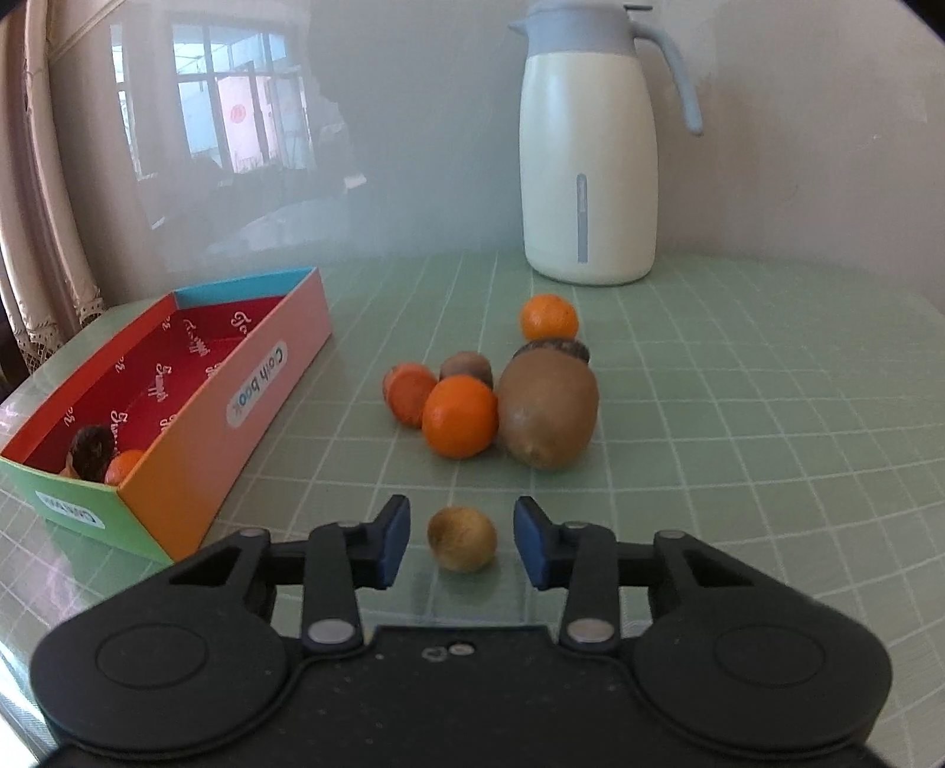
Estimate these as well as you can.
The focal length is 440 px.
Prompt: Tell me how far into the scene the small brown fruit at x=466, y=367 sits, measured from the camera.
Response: around 0.228 m

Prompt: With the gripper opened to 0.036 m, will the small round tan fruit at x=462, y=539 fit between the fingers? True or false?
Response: true

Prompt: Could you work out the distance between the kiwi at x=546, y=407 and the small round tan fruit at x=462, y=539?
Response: around 0.063 m

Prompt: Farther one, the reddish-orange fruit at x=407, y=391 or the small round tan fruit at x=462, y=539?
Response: the reddish-orange fruit

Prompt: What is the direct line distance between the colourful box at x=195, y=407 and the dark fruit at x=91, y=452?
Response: around 0.115 m

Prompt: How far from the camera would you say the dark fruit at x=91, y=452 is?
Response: around 0.203 m

